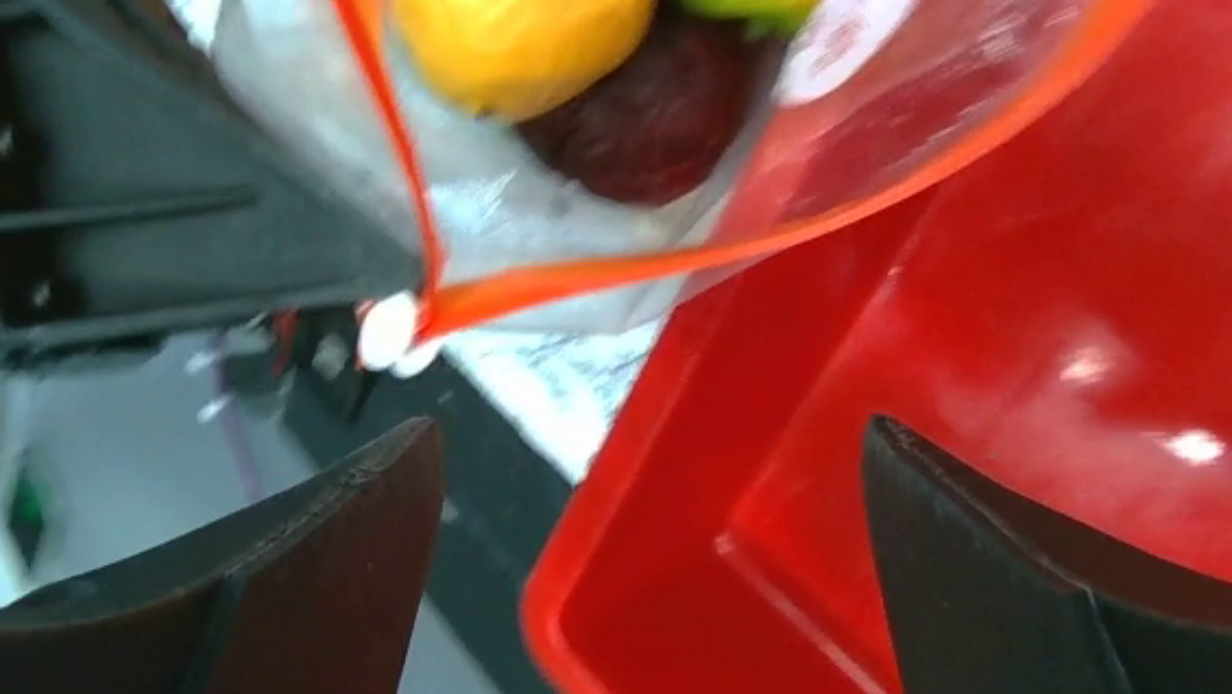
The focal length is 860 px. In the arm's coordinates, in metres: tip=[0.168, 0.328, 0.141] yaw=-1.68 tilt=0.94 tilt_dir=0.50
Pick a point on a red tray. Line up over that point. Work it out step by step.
Red tray: at (1110, 317)
Going straight down, the gripper lands at: (915, 345)
Offset right in the picture ~ 0.049 m
Offset up in the picture ~ 0.012 m
Picture right, in the arm's axes = (cos(yaw), sin(yaw)) = (cos(-1.68), sin(-1.68)) = (-0.109, -0.994)
Picture up, in the arm's axes = (-sin(yaw), cos(yaw)) = (0.994, -0.109)
Move = offset right * picture right + offset up * picture up = 0.049 * (-0.109, -0.994) + 0.012 * (0.994, -0.109) = (0.007, -0.050) m
Target = tip + move = (0.168, 0.328) + (0.007, -0.050) = (0.175, 0.278) m
Distance to move = sqrt(0.007**2 + (-0.050)**2) = 0.050 m
Lined up before the move (within 0.02 m)? 0.050 >= 0.02, so no
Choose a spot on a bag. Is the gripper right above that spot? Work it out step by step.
Bag: at (864, 94)
Going straight down, the gripper lands at: (915, 345)
Offset right in the picture ~ 0.015 m (as if seen from straight overhead; perspective puts the point's pixel left of the landing spot)
Offset up in the picture ~ 0.061 m
Picture right, in the arm's axes = (cos(yaw), sin(yaw)) = (cos(-1.68), sin(-1.68)) = (-0.109, -0.994)
Picture up, in the arm's axes = (-sin(yaw), cos(yaw)) = (0.994, -0.109)
Move = offset right * picture right + offset up * picture up = 0.015 * (-0.109, -0.994) + 0.061 * (0.994, -0.109) = (0.059, -0.022) m
Target = tip + move = (0.168, 0.328) + (0.059, -0.022) = (0.227, 0.306) m
Distance to move = sqrt(0.059**2 + (-0.022)**2) = 0.063 m
Lined up (within 0.02 m)? 0.063 >= 0.02, so no
